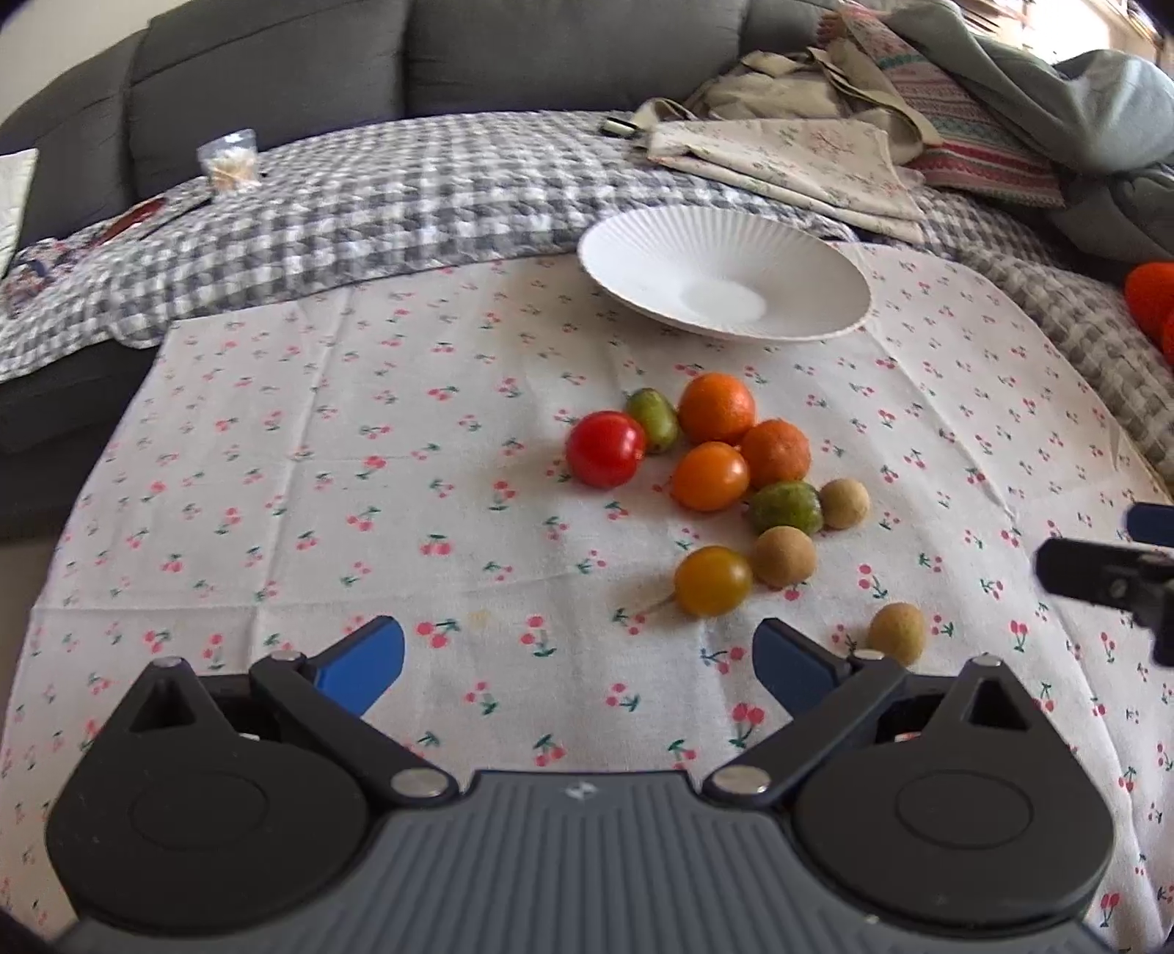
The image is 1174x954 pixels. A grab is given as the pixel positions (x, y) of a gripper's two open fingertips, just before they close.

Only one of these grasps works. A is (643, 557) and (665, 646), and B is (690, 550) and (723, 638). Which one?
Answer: B

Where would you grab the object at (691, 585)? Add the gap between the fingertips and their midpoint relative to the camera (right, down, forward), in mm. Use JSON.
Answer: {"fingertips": [[680, 529], [743, 662]], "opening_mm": 69, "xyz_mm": [55, 42, 224]}

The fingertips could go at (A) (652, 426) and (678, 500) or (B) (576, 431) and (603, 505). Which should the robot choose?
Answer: B

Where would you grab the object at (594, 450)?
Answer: [[553, 457], [655, 462]]

